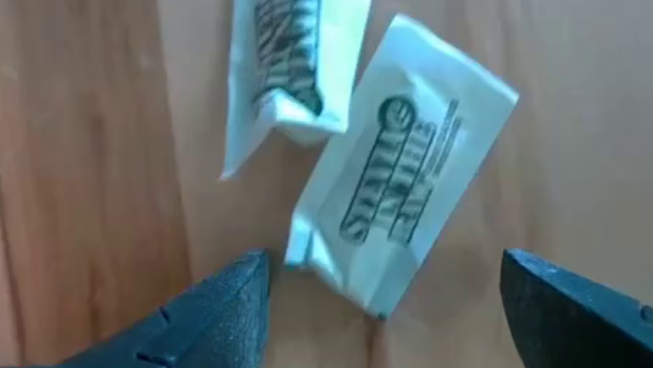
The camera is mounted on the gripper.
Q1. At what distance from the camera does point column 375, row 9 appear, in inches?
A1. 4 inches

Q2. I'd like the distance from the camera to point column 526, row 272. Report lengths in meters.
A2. 0.09 meters

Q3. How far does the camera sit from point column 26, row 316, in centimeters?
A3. 12 centimeters

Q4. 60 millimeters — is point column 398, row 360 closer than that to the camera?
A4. no

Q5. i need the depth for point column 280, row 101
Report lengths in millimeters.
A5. 102 millimeters

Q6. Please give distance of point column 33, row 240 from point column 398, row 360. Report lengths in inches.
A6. 4 inches

